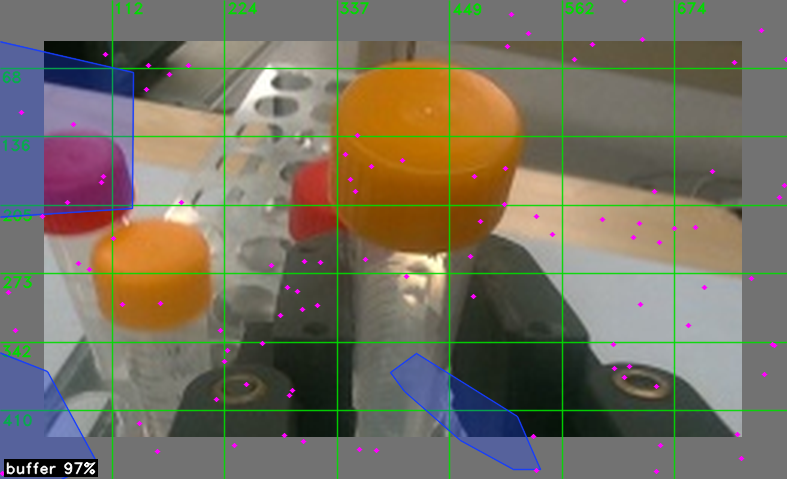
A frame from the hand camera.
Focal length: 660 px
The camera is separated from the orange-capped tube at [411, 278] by 2.8 in.
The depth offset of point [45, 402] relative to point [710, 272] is -7.6 in.
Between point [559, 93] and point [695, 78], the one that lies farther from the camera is point [559, 93].
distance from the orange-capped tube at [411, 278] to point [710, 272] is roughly 12.4 in
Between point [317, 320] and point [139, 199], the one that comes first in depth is point [317, 320].
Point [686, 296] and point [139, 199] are 10.9 in apart.
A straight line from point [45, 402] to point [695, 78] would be 57.9 in long.
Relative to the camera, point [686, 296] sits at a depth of 12.8 in.
